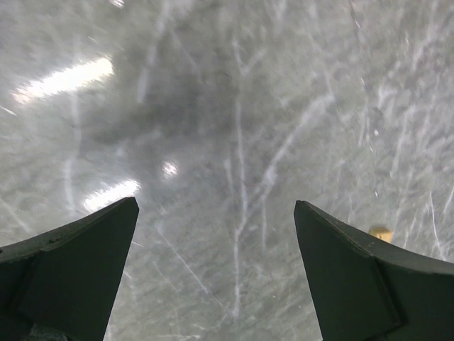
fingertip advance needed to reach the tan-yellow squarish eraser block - 7 cm
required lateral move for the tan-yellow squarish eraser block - Right
